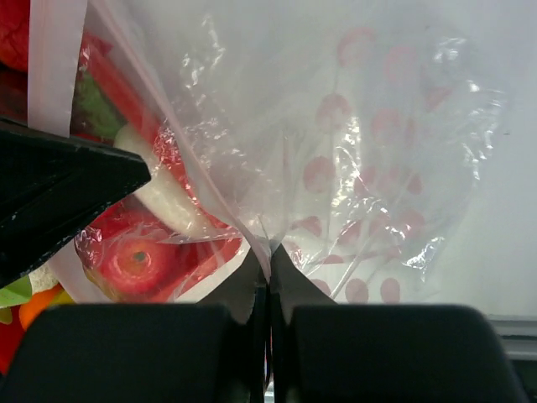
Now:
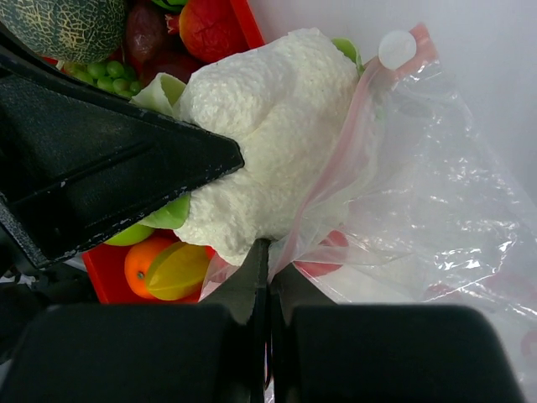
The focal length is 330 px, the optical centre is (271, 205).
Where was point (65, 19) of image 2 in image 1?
out of view
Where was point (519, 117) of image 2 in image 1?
[367, 55]
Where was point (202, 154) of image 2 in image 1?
moved
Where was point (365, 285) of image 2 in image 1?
hidden
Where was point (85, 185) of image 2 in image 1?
moved
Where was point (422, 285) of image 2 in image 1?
[331, 241]
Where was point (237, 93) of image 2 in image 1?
out of view
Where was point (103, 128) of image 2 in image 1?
moved
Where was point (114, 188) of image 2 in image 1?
moved
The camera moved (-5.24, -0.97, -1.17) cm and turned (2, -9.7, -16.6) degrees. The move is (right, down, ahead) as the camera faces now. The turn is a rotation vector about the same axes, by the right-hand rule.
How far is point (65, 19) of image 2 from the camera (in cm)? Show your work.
In image 1: out of view, so can't triangulate
Depth ~ 29.5 cm
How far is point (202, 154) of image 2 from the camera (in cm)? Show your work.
In image 1: it moved, so can't triangulate
Depth ~ 13.2 cm
